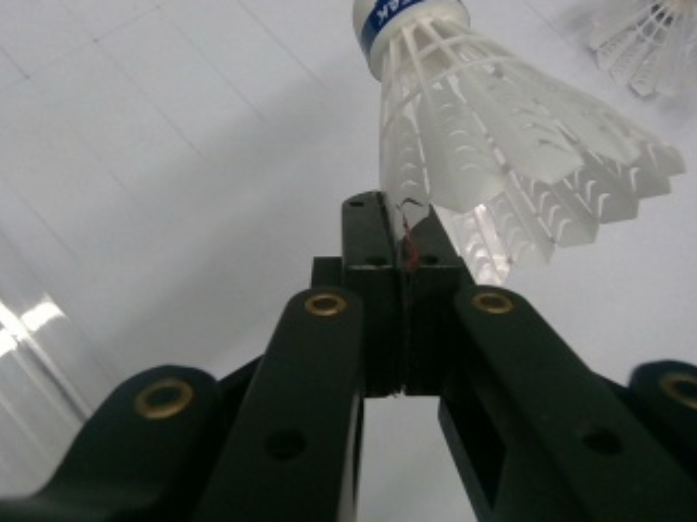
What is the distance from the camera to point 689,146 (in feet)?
0.76

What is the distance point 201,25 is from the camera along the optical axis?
203mm

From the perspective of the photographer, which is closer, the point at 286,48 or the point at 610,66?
the point at 286,48

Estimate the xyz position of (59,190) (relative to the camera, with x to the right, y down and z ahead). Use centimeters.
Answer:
(-10.5, -2.6, 17.3)

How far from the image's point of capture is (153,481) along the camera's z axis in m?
0.05

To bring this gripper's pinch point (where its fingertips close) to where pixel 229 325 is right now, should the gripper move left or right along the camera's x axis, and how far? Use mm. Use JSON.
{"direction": "left", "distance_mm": 49}

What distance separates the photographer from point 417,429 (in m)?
0.17

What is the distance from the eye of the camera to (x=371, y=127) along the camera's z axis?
203 mm

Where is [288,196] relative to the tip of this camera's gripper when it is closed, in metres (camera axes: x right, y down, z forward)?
(-0.031, -0.021, 0.080)

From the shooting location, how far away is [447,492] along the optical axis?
6.53 inches

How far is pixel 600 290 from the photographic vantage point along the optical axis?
200 mm

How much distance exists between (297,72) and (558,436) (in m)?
0.19

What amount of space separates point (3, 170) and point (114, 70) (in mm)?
57

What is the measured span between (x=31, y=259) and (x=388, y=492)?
0.484 ft

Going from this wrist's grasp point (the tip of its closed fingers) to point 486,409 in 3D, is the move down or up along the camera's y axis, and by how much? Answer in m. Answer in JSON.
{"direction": "down", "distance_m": 0.025}

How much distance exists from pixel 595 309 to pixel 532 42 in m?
0.14

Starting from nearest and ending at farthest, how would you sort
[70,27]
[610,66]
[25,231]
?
[25,231] < [70,27] < [610,66]

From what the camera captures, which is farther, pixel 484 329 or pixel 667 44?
pixel 667 44

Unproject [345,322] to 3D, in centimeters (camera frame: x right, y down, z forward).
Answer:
(0.0, 1.0, 7.4)

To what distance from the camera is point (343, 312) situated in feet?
0.25

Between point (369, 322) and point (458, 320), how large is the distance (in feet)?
0.06

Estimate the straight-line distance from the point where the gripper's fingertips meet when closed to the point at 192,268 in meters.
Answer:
0.09

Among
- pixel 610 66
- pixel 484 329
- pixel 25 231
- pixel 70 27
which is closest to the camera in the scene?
pixel 484 329

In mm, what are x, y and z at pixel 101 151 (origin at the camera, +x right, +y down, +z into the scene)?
(-93, -42, 180)

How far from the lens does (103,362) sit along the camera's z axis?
0.16 metres

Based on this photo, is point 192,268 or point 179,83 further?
point 179,83

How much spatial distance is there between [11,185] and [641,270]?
0.836 feet
